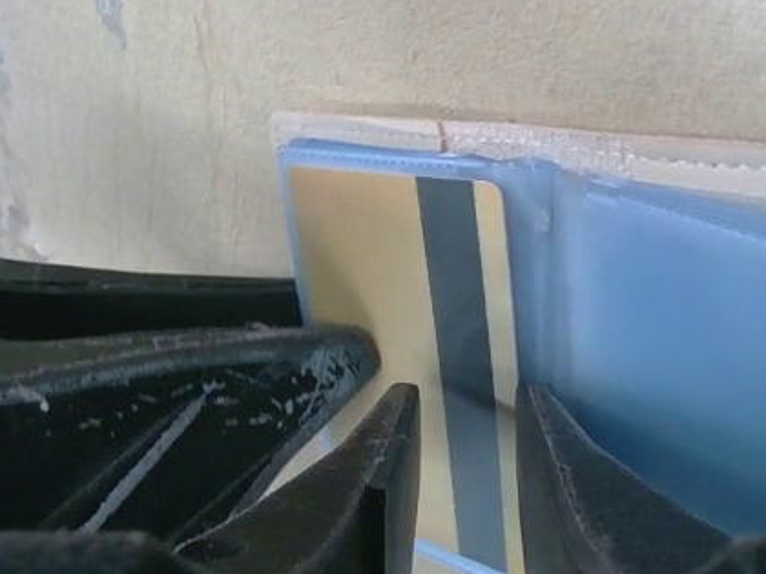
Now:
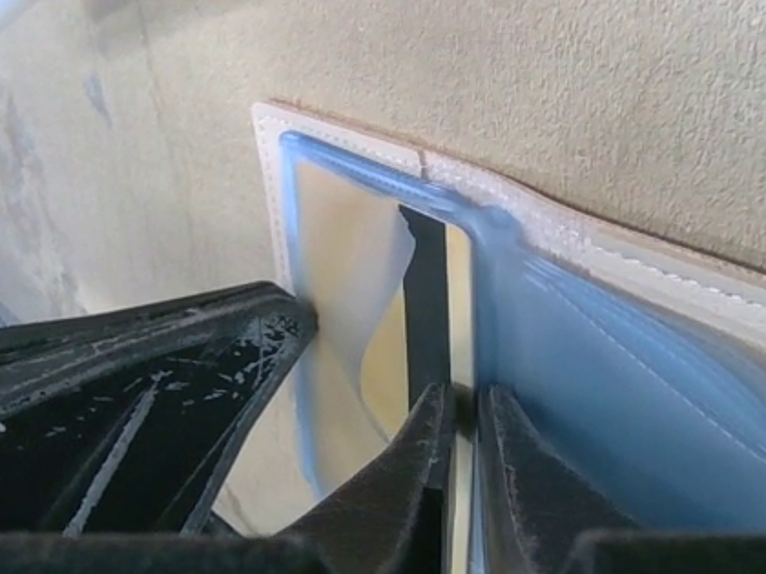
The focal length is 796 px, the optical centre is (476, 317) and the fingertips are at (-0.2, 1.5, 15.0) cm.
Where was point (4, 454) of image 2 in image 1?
[30, 437]
